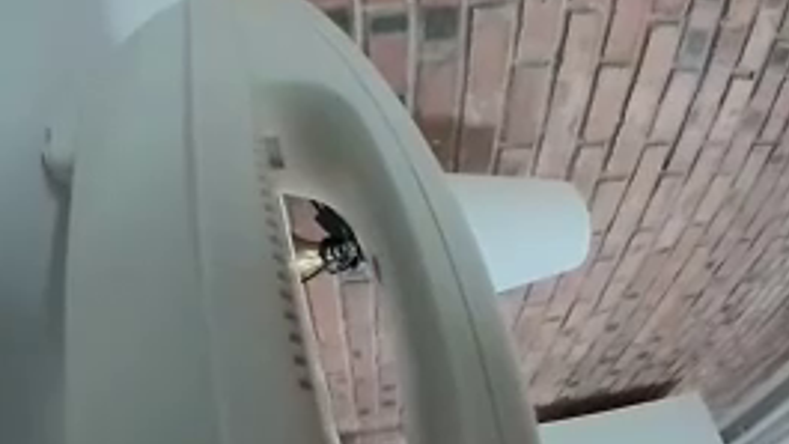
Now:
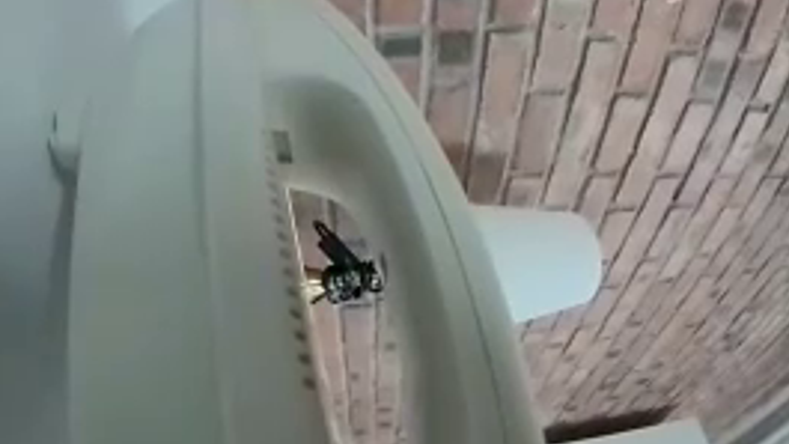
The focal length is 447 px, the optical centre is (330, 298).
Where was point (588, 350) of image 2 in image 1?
[586, 323]
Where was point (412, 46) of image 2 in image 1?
[399, 22]
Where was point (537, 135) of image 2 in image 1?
[524, 106]
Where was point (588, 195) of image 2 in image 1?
[578, 164]
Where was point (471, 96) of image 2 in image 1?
[458, 70]
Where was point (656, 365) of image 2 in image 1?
[655, 338]
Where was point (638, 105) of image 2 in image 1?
[623, 75]
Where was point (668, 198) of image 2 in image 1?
[658, 166]
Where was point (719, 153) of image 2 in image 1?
[706, 121]
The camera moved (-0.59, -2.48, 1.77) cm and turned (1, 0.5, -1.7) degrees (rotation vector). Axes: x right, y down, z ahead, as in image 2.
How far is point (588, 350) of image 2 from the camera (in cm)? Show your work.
Same point in image 1: (586, 323)
Lens distortion: too large to triangulate
Depth by eye ≈ 88.2 cm
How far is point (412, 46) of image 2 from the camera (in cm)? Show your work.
Same point in image 1: (399, 22)
Lens distortion: too large to triangulate
Depth by eye ≈ 41.0 cm
